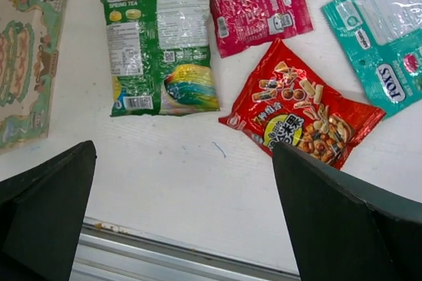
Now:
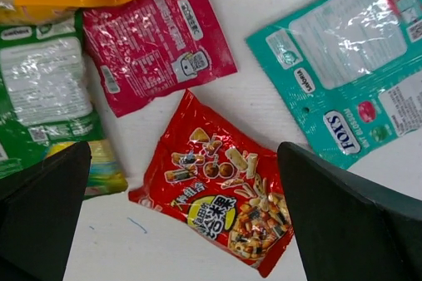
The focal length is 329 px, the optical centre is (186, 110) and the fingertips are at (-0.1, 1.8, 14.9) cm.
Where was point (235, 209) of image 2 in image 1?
[301, 128]
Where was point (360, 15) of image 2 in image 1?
out of view
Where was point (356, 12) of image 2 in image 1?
out of view
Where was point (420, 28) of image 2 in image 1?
out of view
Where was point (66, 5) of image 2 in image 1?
out of view
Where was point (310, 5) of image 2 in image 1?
out of view
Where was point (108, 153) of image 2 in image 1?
[212, 80]
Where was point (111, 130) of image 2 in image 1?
[215, 67]
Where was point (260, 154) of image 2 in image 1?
[325, 87]
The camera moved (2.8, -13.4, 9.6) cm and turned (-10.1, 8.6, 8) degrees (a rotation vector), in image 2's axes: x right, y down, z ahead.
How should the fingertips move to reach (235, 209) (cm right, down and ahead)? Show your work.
Same point in image 1: (301, 128)
Lens distortion: small
Without the rotation = (301, 128) rotated by (10.1, -8.6, -8) degrees = (246, 58)
Shift in y = 58 − 209 = -151 px
Pixels from centre = 58 − 110 = -52 px
Depth = (focal length × move down − pixels from centre × move ahead) ÷ shift = (329 × (-13.4) − (-52) × 9.6) ÷ (-151) = (-4408.6 − (-499.2)) ÷ (-151) = -3909.4 ÷ (-151) = 25.9 cm
Right of the camera = (x − centre x) × depth ÷ focal length = (235 − 186) × 25.9 ÷ 329 = 3.9 cm
Down from the camera = (y − centre y) × depth ÷ focal length = (209 − 110) × 25.9 ÷ 329 = 7.8 cm
Offset = (right, down, depth) − fingertips = (3.9, 7.8, 25.9) − (-0.1, 1.8, 14.9) = (4.0, 6.0, 11.0) cm
Is that point where the fingertips would close? no
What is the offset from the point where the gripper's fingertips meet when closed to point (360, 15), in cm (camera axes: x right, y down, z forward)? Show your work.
Same point in image 1: out of view, so can't triangulate
Estimated depth ≈ 21.7 cm
Right of the camera ≈ 11.7 cm
Down from the camera ≈ -6.4 cm
Offset = (right, down, depth) − fingertips = (11.7, -6.4, 21.7) − (-0.1, 1.8, 14.9) = (11.8, -8.2, 6.8) cm
Is that point where the fingertips would close? no
